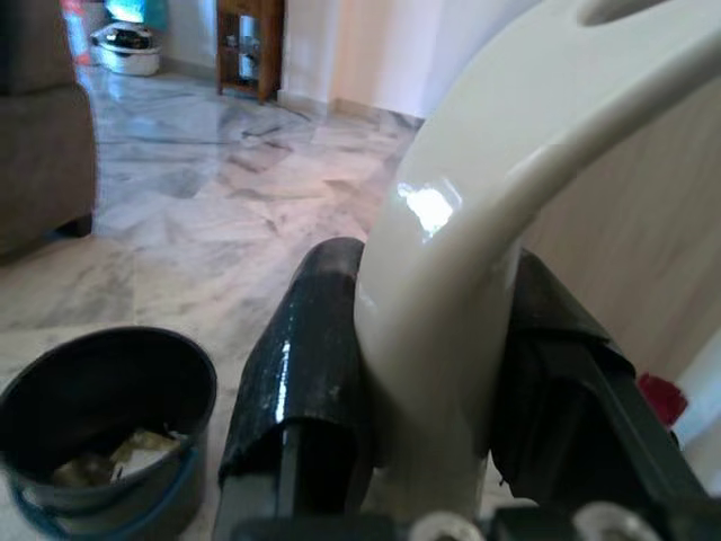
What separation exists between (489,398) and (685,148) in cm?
89.9

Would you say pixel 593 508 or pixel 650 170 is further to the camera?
pixel 650 170

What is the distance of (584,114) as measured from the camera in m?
0.07

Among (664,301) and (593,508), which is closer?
(593,508)

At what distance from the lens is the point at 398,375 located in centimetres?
6.1

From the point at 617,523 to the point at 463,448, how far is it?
0.118 ft

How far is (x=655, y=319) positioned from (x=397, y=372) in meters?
1.01

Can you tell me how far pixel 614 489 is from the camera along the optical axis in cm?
8.6

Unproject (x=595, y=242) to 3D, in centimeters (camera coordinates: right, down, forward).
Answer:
(44.3, -4.3, 86.5)

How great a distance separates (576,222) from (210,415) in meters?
0.72

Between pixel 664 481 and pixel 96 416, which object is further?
pixel 96 416

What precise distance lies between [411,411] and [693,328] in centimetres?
103.0

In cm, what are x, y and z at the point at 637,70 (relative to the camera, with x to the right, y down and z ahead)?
(4.1, -2.9, 6.7)

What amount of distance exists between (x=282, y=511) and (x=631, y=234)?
0.92 meters

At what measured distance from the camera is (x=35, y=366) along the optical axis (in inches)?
26.36

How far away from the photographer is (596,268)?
34.90 inches

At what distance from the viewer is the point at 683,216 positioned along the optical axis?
0.80 meters

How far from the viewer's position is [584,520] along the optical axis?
8.0 cm

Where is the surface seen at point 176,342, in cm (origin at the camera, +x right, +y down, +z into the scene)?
(-31.3, 12.9, 77.1)

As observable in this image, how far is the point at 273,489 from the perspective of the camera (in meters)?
0.08

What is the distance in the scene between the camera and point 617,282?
88.4 cm
